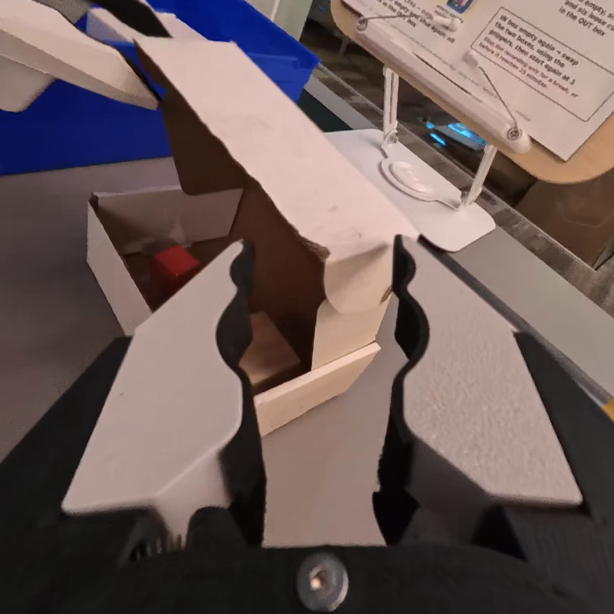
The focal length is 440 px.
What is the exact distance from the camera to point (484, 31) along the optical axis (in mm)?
372

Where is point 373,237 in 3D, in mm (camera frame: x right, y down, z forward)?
(24, -26, 152)

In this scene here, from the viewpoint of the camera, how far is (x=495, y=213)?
248.1 cm

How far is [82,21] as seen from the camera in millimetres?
405

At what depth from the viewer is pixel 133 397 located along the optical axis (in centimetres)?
8.1

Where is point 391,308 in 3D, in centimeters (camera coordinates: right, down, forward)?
(7.3, -0.2, 36.5)

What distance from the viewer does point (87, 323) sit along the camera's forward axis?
25.6 cm

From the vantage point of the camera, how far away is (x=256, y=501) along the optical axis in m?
0.223

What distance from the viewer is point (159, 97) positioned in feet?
0.673

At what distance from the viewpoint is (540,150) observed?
364mm

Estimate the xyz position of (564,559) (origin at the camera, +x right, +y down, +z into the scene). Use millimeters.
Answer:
(33, 32, 56)

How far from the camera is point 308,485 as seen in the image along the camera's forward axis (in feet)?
0.794
